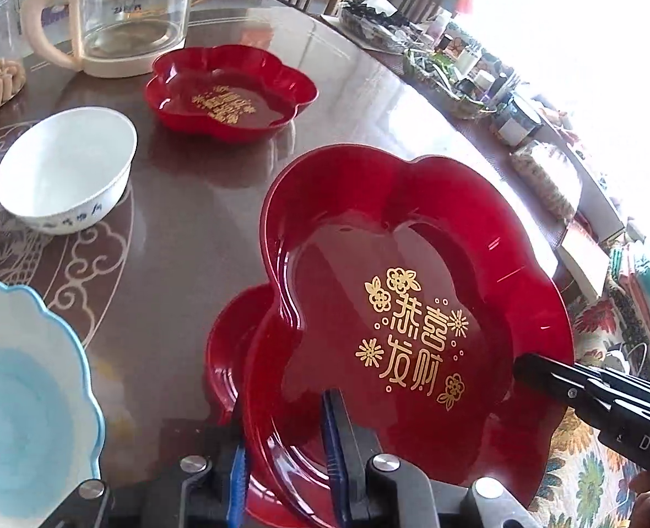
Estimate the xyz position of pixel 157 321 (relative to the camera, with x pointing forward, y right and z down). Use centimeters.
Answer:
(20.5, -11.1, 3.7)

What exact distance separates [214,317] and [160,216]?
0.312 feet

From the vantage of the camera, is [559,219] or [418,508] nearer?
[418,508]

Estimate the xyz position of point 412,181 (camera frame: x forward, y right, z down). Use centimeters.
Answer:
(17.4, 4.7, -4.5)

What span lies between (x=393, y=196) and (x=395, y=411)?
0.106 meters

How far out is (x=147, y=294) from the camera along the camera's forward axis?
0.692 ft

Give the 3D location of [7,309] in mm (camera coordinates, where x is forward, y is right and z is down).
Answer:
(132, -184, 19)

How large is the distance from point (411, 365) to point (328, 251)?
6.4 centimetres

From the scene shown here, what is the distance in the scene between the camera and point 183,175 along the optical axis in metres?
0.270

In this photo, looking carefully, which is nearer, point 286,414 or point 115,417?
point 286,414

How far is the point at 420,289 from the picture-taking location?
16.6 cm

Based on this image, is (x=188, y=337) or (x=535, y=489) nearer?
(x=535, y=489)

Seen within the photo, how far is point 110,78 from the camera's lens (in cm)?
30.6

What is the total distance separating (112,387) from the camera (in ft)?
0.565

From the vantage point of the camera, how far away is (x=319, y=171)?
0.145m

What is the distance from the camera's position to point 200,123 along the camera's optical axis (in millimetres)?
265

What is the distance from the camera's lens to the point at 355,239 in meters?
0.165

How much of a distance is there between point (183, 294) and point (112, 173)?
4.33 inches

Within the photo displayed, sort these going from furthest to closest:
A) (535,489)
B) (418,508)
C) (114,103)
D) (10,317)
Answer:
(114,103)
(10,317)
(535,489)
(418,508)

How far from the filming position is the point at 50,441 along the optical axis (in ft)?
0.430

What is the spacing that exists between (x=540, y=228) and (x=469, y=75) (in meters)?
0.473

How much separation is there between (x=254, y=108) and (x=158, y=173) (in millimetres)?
136

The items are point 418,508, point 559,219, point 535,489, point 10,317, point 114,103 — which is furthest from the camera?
point 559,219
